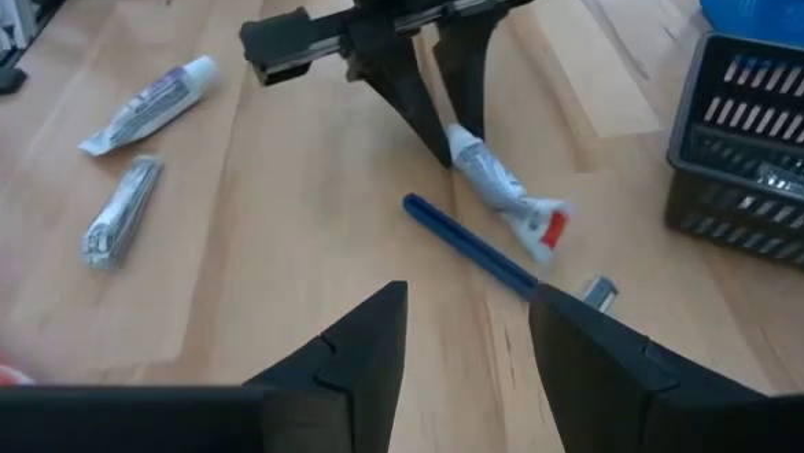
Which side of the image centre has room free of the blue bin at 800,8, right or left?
Left.
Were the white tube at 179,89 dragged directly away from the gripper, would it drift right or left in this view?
Left.
